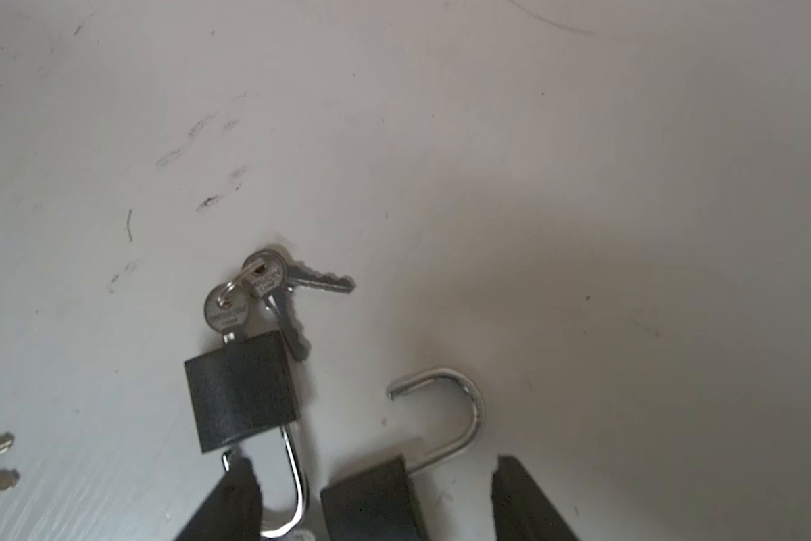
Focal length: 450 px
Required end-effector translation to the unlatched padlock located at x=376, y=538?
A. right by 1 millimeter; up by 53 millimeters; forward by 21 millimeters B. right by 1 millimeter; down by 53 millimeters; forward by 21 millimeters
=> B
